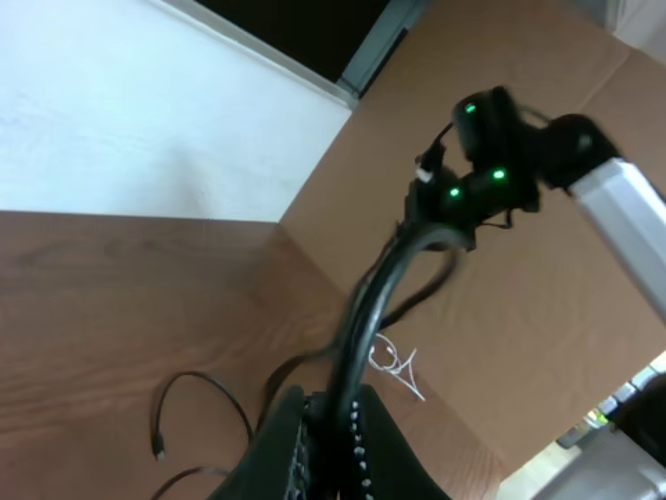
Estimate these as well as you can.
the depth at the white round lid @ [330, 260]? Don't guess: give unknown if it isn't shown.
unknown
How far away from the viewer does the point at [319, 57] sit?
The point at [319, 57] sits about 38.4 in away.
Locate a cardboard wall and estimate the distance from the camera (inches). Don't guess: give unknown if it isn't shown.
[507, 320], 37.4 in
